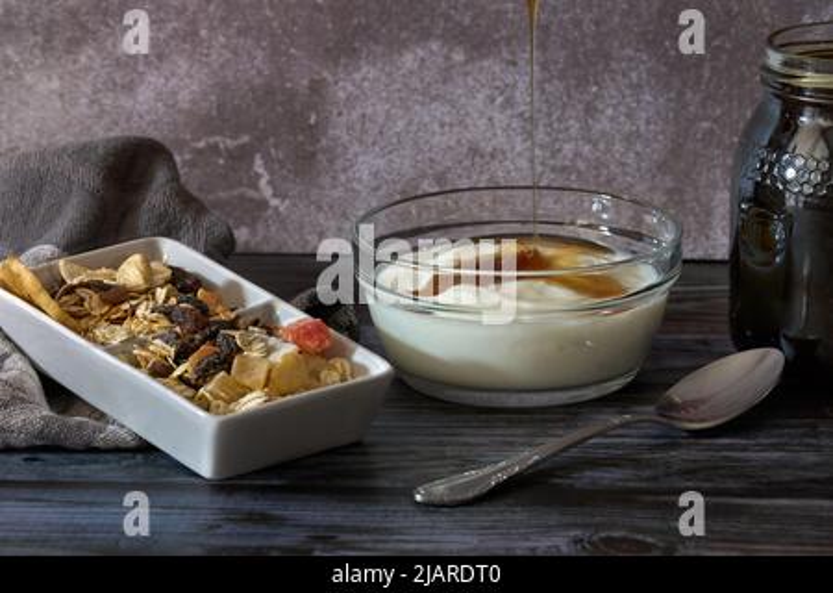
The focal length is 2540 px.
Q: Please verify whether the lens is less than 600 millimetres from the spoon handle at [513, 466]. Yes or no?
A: no
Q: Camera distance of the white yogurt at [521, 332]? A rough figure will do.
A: about 37 inches
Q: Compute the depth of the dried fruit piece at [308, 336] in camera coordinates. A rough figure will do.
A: about 38 inches
